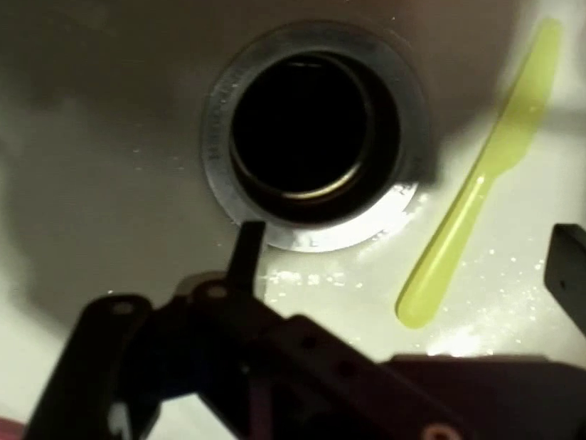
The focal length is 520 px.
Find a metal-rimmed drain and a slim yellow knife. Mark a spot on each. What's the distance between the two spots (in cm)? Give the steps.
Metal-rimmed drain: pixel (318, 122), depth ≈ 25.4 cm
Slim yellow knife: pixel (504, 150), depth ≈ 27.2 cm
Difference across the image ≈ 9.8 cm
Depth difference = 27.2 - 25.4 = 1.8 cm
Straight-line distance = √(difference across the image² + depth difference²) = √(9.8² + 1.8²) = 10.0 cm
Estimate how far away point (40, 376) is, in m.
0.247
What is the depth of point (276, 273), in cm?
26.6
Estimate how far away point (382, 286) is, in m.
0.280
